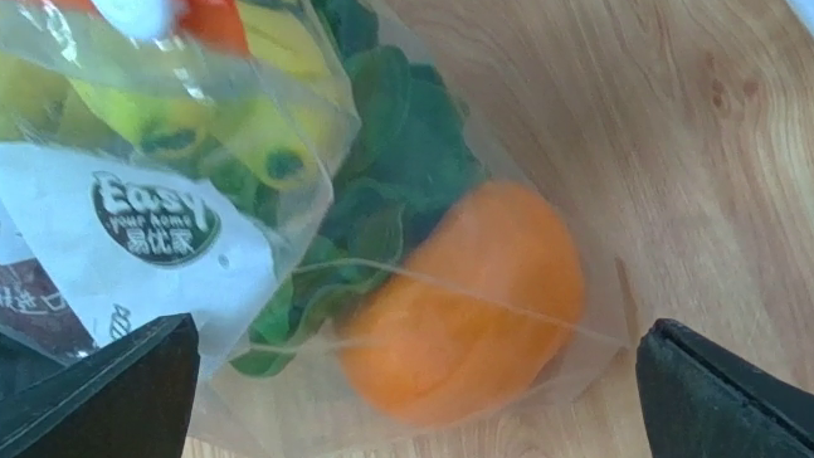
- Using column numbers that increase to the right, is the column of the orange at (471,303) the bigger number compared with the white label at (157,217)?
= yes
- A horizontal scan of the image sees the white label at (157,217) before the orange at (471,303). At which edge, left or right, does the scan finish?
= right
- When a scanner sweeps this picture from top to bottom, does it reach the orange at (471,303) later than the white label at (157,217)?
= yes
